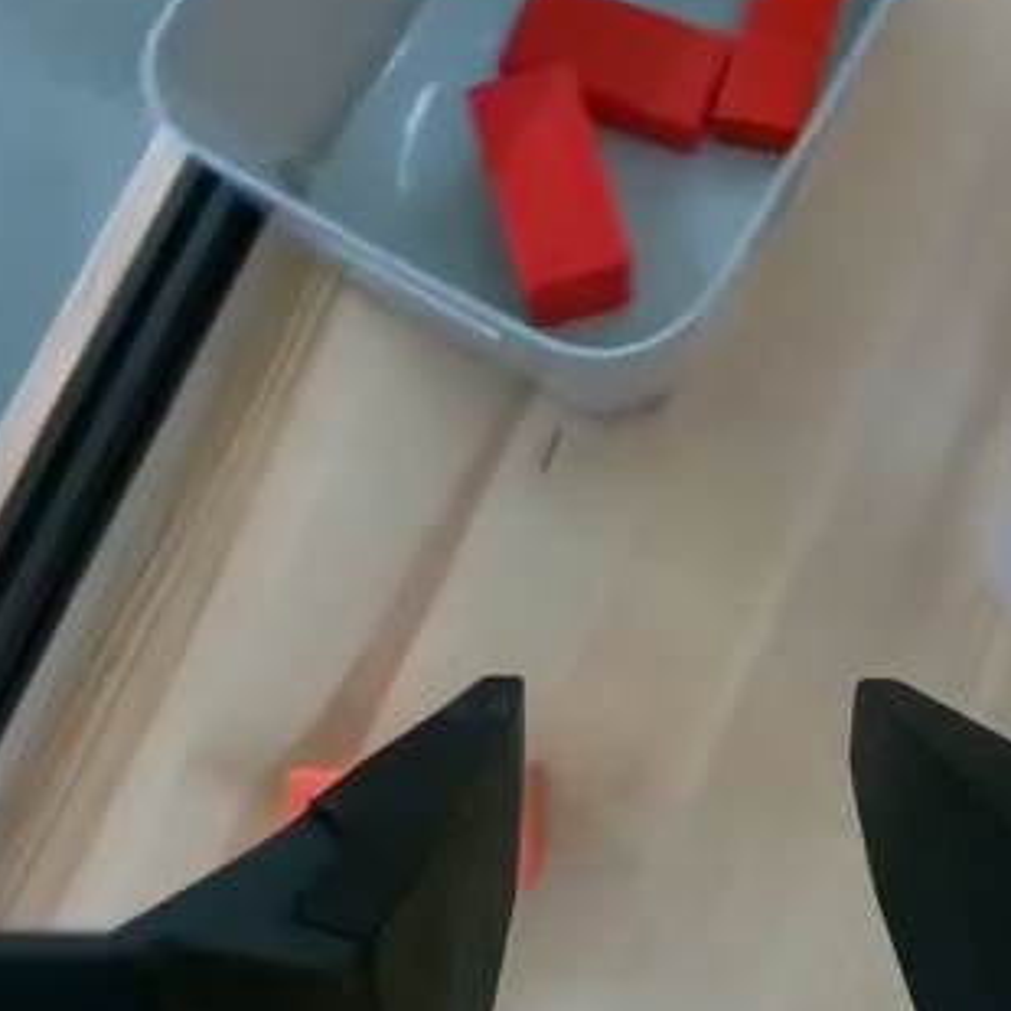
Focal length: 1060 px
- teleop here, will the red block at (x=549, y=181) fit between the pads at 4.7 cm open? Write 1 for yes and 0 for no.
= 1
- Roughly how far is the red block at (x=549, y=181) from the crimson block at (x=768, y=76) in the actual scene, in centimeters?
= 6.9
- The red block at (x=549, y=181) length, in centimeters?
= 6.5
- Say the depth of the red block at (x=549, y=181). [centimeters]
= 27.7
